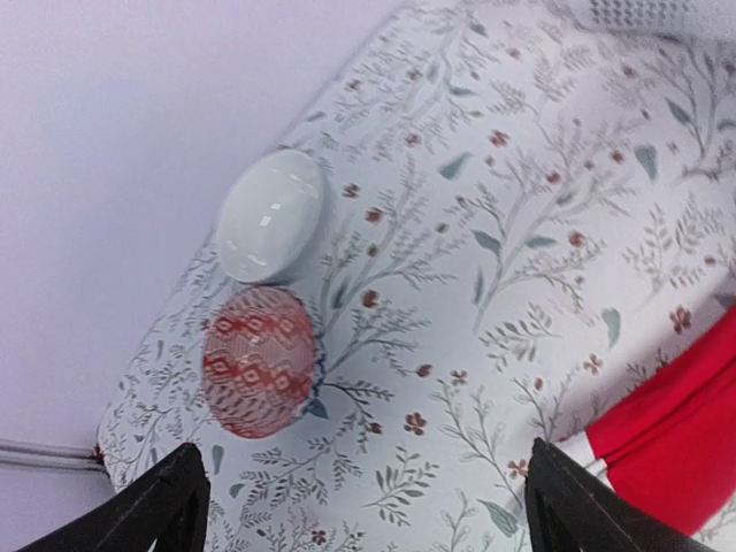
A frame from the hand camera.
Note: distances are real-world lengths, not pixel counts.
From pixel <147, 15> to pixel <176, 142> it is 13.6 centimeters.
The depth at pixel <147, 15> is 26.8 centimeters.
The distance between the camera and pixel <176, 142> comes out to 36.0 centimeters.
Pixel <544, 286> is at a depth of 25.1 centimeters.
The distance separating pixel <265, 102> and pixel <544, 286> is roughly 34.3 centimeters.
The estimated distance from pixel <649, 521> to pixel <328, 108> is 44.5 centimeters.
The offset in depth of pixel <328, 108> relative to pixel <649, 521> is 36.8 centimeters.
